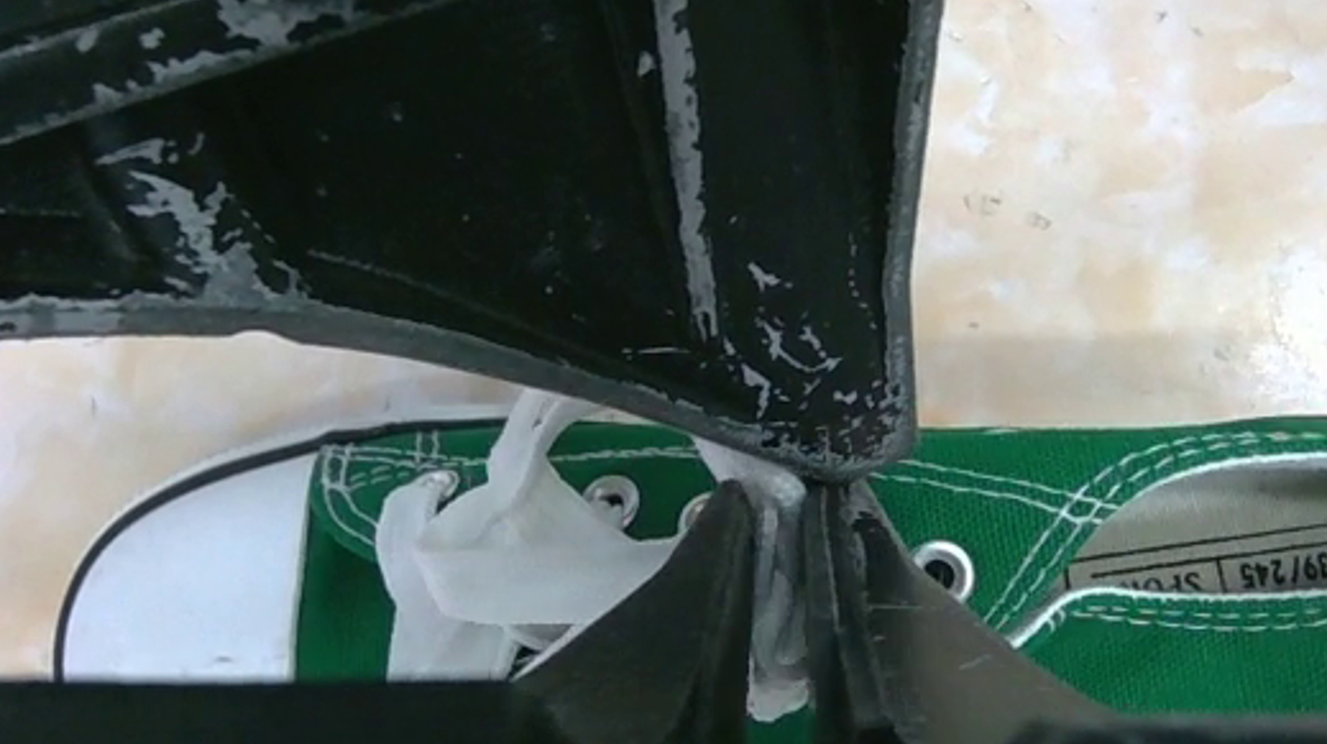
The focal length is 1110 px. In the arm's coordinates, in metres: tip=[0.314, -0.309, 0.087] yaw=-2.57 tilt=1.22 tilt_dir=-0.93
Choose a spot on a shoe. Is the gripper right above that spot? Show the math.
Shoe: pixel (1266, 566)
Spot straight below the gripper: (792, 504)
Error right in the image: about 0.073 m
Error up in the image: about -0.002 m
Image right, in the arm's axes = (cos(yaw), sin(yaw)) = (cos(-2.57), sin(-2.57)) = (-0.841, -0.541)
Image up, in the arm's axes = (-sin(yaw), cos(yaw)) = (0.541, -0.841)
Move = error right * image right + error up * image up = 0.073 * (-0.841, -0.541) + (-0.002) * (0.541, -0.841) = (-0.062, -0.038) m
Target = tip + move = (0.314, -0.309) + (-0.062, -0.038) = (0.252, -0.347) m
Distance to move = sqrt((-0.062)^2 + (-0.038)^2) = 0.073 m
Lined up (within 0.02 m)? 0.073 >= 0.02, so no
